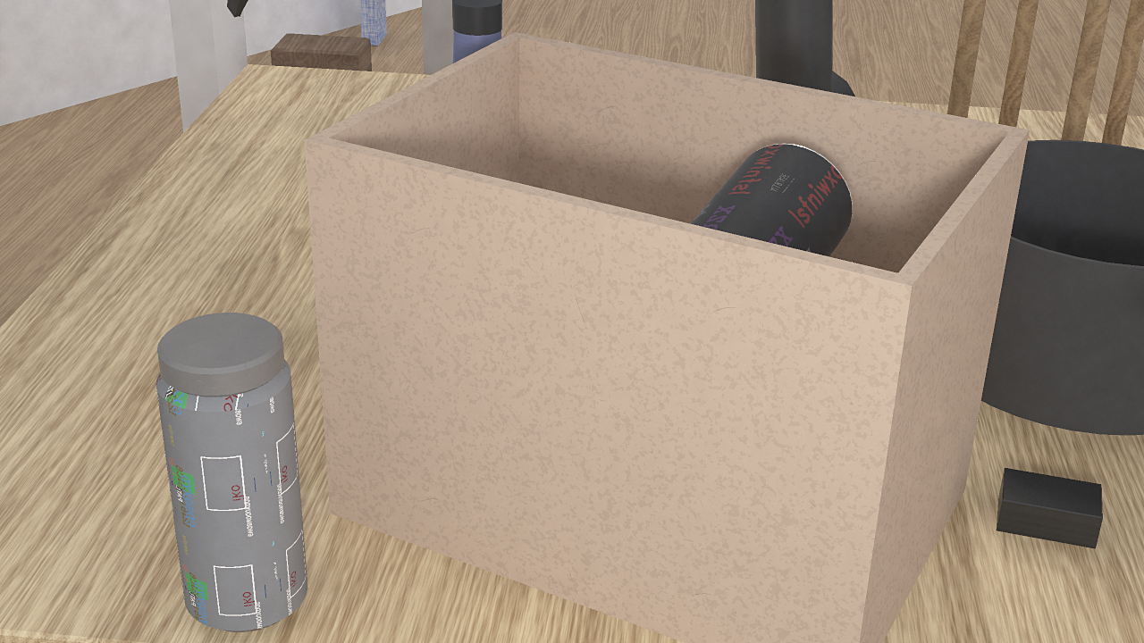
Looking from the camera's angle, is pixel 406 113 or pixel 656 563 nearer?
pixel 656 563

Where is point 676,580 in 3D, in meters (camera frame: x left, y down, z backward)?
(-0.050, 0.125, -0.716)

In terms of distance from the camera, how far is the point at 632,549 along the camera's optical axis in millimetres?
721

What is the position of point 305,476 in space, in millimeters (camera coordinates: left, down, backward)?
(153, 89, -849)

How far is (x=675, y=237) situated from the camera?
635 mm

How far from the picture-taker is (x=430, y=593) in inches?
29.90

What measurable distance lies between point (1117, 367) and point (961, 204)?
27.9cm

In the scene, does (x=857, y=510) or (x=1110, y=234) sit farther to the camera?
(x=1110, y=234)

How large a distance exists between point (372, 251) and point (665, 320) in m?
0.157

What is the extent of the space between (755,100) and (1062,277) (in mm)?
219

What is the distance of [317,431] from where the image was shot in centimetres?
89.0

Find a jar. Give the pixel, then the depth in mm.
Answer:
(232, 470), 678 mm

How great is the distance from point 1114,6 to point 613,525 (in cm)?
415.5

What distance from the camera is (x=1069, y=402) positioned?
90.1 centimetres

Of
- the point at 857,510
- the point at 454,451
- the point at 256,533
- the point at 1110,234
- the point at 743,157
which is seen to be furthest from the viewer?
the point at 1110,234

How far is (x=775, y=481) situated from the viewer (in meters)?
0.663

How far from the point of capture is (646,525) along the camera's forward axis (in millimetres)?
711

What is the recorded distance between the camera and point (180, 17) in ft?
6.975
